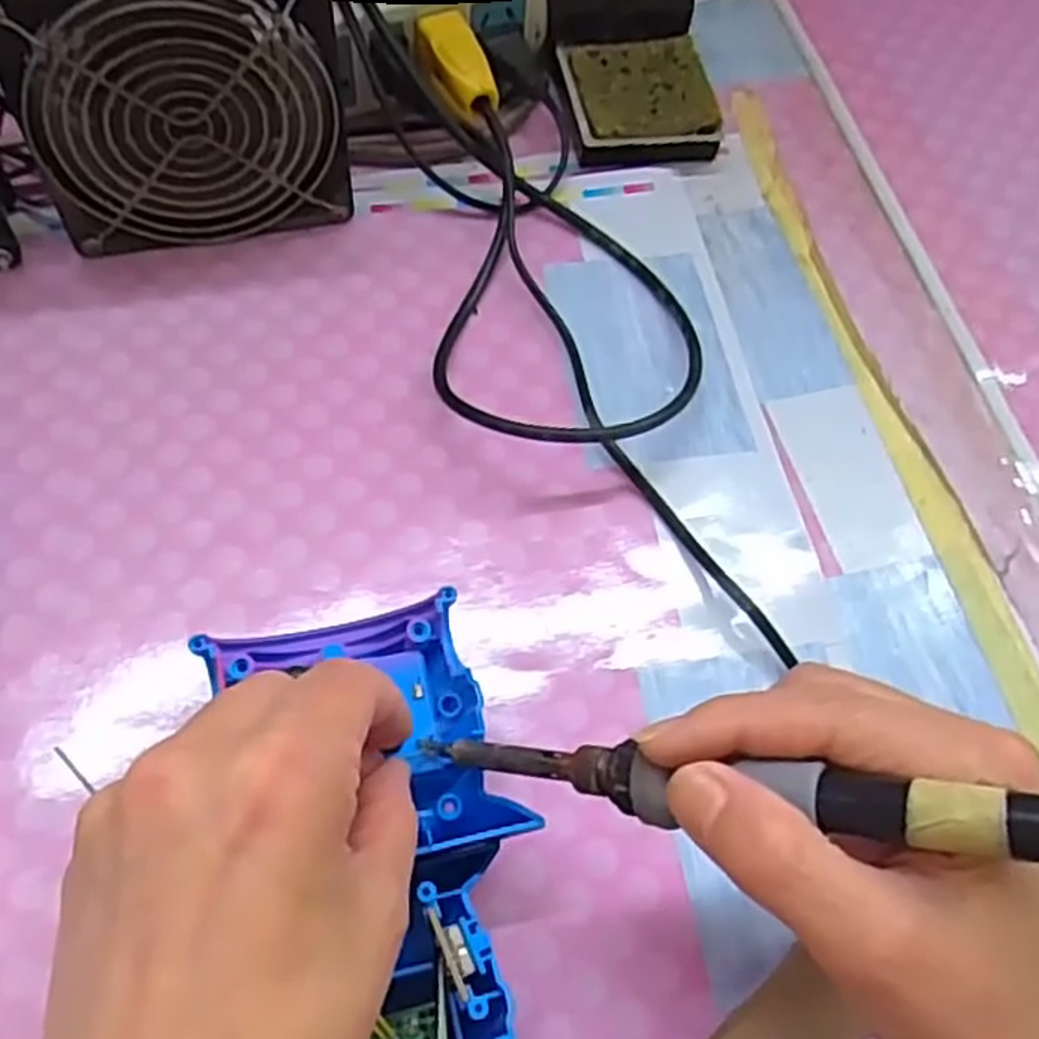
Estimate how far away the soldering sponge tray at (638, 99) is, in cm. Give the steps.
Opposite edges: (564, 95), (715, 96)
True size ≈ 7.4 cm
Size in pixels = √((715 - 564)² + (96 - 95)²) = 151 px
Focal length ≈ 950 px
Depth = focal length · true size / size in pixels = 950 · 7.4 / 151 = 46.6 cm
